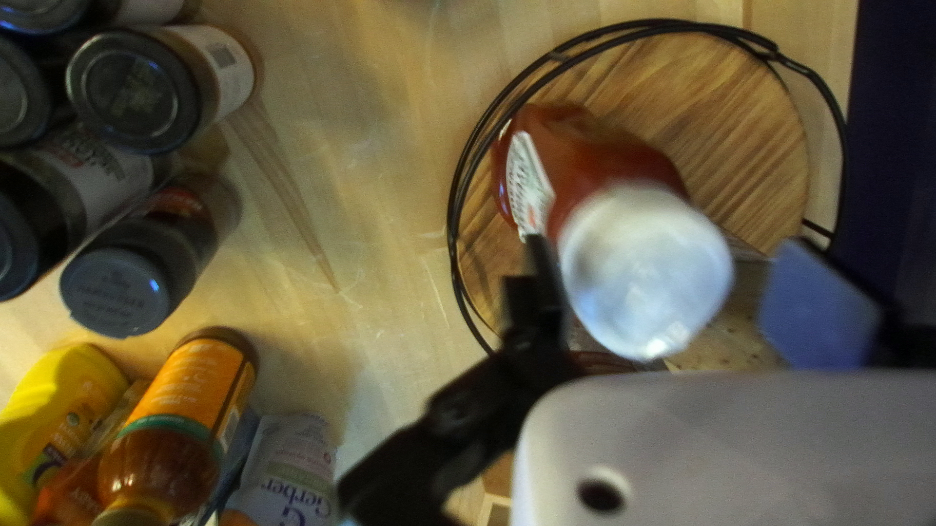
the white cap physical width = 5.6 cm.
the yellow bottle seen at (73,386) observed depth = 31.1 cm.
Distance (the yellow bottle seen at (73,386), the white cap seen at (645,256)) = 34.0 cm.
